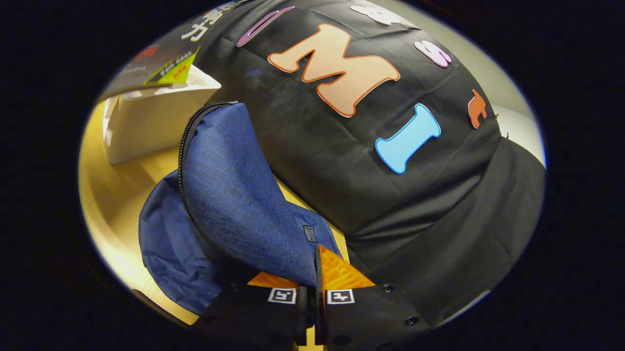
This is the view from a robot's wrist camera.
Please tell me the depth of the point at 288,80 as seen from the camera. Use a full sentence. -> The point at 288,80 sits 42.9 cm from the camera.
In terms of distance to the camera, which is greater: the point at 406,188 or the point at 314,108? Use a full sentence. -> Between the point at 314,108 and the point at 406,188, the one that lies farther from the camera is the point at 406,188.
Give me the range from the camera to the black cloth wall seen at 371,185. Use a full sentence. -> The black cloth wall seen at 371,185 appears at a camera distance of 57.4 cm.
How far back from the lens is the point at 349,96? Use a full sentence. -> The range from the camera to the point at 349,96 is 43.9 cm.
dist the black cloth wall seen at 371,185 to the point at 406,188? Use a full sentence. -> The real-world distance between the black cloth wall seen at 371,185 and the point at 406,188 is approximately 16.7 cm.
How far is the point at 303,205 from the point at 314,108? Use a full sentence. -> The vector from the point at 303,205 to the point at 314,108 has a length of 41.7 cm.
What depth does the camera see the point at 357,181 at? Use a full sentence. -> The range from the camera to the point at 357,181 is 56.9 cm.
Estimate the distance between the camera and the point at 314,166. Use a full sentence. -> In this image, the depth of the point at 314,166 is roughly 55.8 cm.
